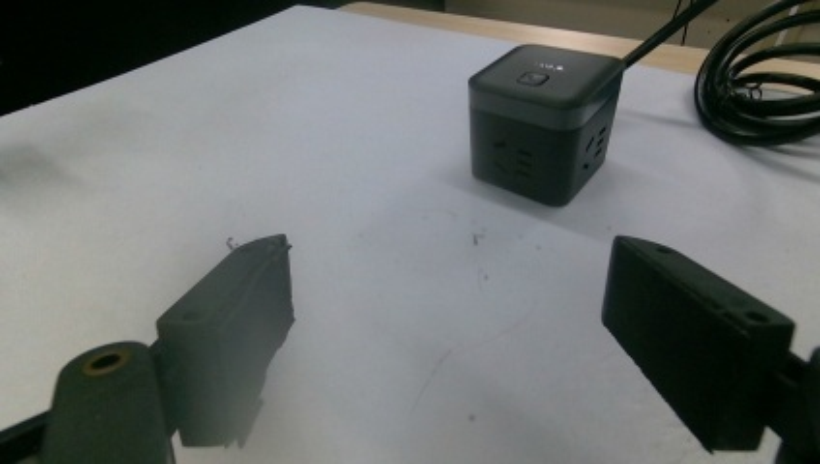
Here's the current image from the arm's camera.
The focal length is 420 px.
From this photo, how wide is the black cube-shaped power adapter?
2.8 inches.
